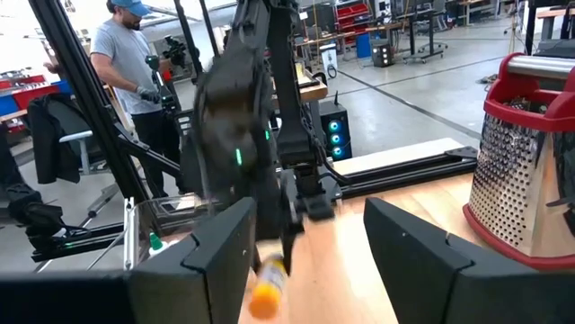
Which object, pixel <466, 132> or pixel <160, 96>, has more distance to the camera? pixel <466, 132>
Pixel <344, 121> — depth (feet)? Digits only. 8.0
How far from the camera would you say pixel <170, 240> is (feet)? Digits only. 2.0
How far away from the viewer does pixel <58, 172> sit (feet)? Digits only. 8.2
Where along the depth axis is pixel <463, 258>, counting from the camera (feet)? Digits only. 0.2
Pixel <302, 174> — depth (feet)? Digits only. 2.0
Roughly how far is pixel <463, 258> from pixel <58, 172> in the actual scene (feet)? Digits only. 10.4
